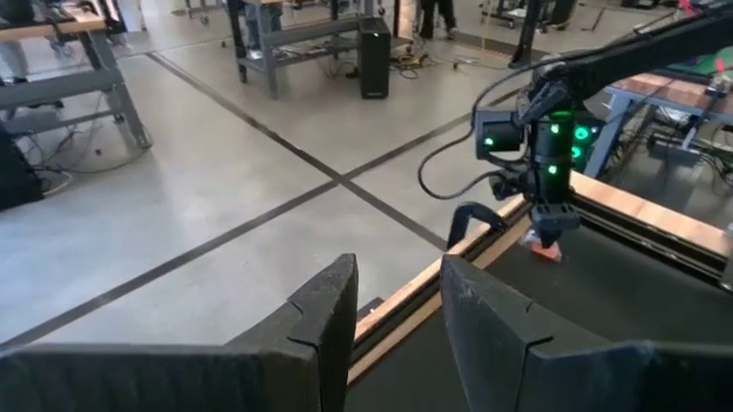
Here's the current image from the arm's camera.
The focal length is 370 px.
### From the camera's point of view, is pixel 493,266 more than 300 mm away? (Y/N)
Y.

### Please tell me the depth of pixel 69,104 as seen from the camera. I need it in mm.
About 2704 mm.

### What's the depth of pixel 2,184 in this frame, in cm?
About 205.0 cm.

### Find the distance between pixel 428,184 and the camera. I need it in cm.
About 234.3 cm.

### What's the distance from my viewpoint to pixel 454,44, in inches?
About 187.4 in.

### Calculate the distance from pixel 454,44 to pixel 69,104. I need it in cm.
About 412.8 cm.

